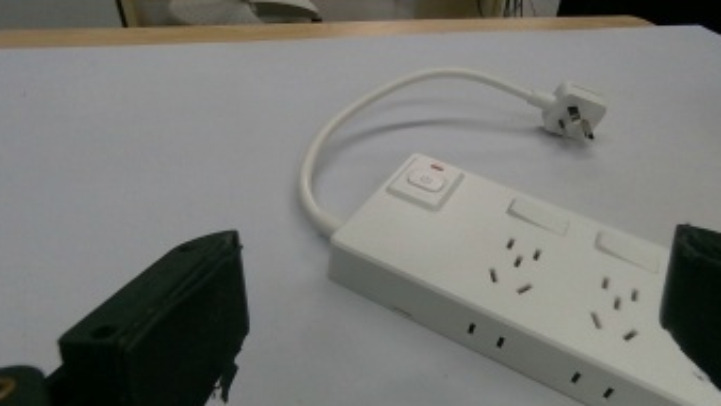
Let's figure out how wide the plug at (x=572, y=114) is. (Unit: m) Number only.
0.034
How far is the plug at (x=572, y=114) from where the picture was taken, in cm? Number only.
32.0
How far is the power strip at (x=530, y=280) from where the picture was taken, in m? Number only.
0.196
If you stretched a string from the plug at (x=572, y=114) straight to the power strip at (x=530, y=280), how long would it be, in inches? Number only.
6.7
